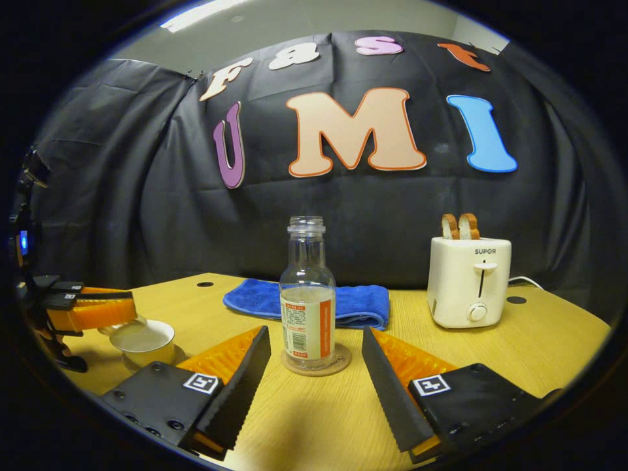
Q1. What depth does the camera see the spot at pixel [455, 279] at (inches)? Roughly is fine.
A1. 9 in

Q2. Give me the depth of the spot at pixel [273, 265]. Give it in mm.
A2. 616 mm

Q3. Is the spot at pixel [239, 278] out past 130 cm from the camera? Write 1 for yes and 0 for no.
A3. 0

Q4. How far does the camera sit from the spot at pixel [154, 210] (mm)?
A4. 693 mm

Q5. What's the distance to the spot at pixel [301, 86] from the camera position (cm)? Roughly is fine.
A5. 52 cm

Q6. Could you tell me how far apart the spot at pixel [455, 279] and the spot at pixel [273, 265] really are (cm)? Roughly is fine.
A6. 50 cm

